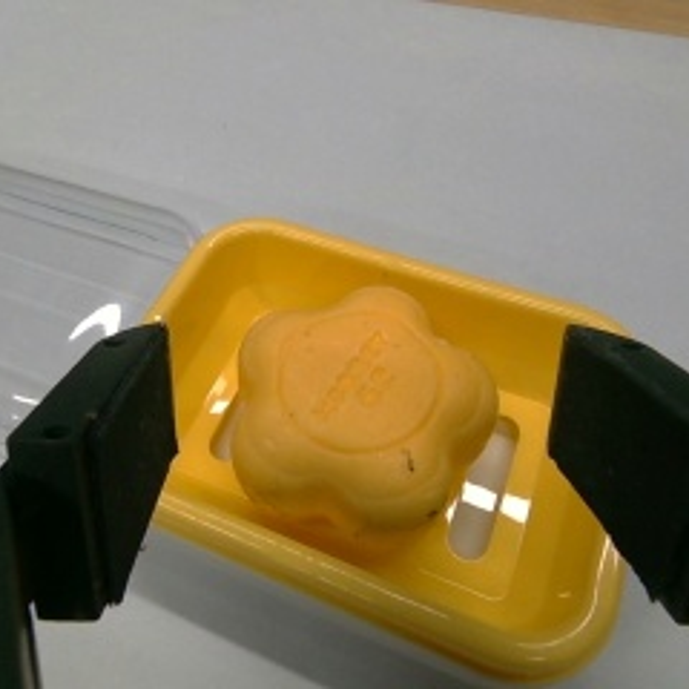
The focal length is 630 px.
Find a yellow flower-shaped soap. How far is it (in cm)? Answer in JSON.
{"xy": [366, 397], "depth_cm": 14.2}
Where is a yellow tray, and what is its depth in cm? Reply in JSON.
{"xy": [500, 598], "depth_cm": 15.4}
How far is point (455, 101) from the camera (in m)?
0.270
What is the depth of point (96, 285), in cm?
22.5
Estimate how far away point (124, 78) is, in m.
0.292
